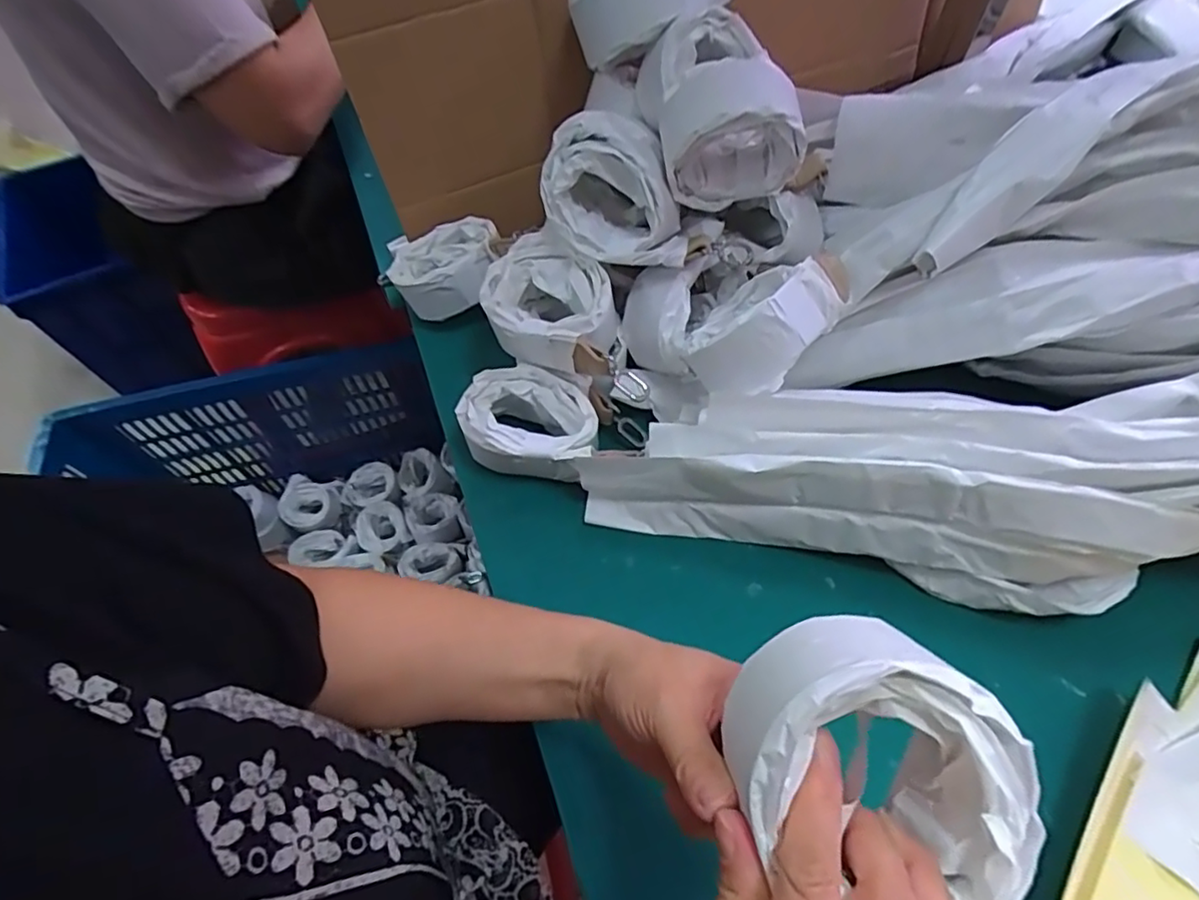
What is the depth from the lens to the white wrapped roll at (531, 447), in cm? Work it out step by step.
Opposite edges: (457, 421), (598, 421)
Physical size parallel to the image plane ≈ 10.9 cm
Size in pixels = 598 - 457 = 141 px
Focal length ≈ 610 px
Distance from the camera = focal length · physical size / size in pixels = 610 · 10.9 / 141 = 47.2 cm
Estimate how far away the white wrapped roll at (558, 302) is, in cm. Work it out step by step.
Opposite edges: (488, 268), (612, 346)
Physical size parallel to the image plane ≈ 11.4 cm
Size in pixels = √((612 - 488)² + (346 - 268)²) = 146 px
Distance from the camera = focal length · physical size / size in pixels = 610 · 11.4 / 146 = 47.6 cm
